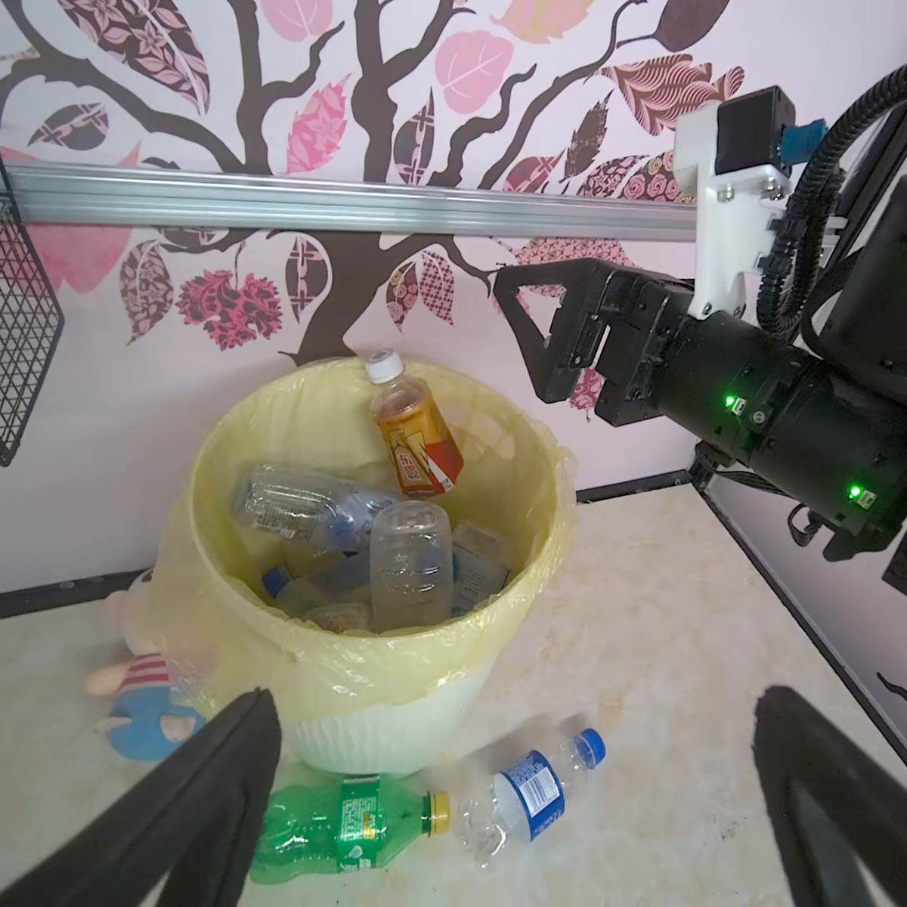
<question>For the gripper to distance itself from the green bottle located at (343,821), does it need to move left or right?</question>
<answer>Right</answer>
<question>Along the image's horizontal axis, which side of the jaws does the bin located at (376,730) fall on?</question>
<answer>Left</answer>
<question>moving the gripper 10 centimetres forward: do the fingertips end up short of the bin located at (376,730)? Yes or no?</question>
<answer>Yes</answer>
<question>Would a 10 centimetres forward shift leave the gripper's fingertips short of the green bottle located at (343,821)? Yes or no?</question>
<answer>Yes</answer>
